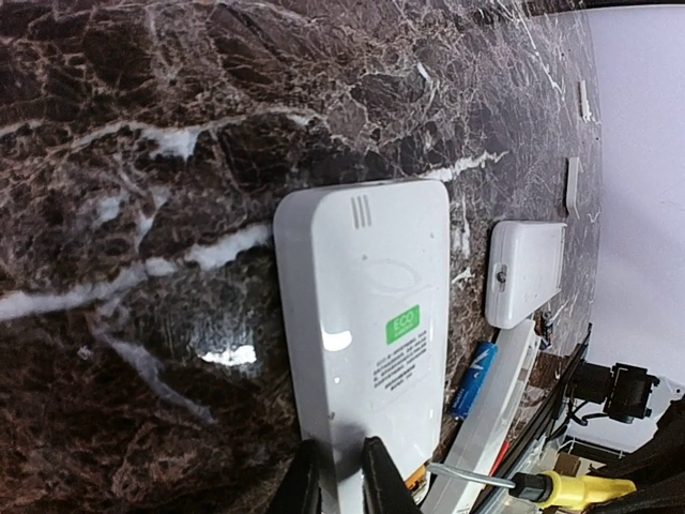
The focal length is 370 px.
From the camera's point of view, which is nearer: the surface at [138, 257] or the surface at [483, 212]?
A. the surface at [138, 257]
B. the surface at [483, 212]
A. the surface at [138, 257]
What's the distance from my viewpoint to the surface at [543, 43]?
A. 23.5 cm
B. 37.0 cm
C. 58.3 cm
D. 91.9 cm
A. 23.5 cm
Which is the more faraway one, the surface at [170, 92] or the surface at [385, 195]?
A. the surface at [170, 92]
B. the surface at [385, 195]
B. the surface at [385, 195]
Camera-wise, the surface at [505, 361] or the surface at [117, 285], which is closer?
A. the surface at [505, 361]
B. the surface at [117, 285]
B. the surface at [117, 285]
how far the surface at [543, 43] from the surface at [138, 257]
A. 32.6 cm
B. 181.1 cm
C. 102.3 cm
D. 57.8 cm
A. 32.6 cm
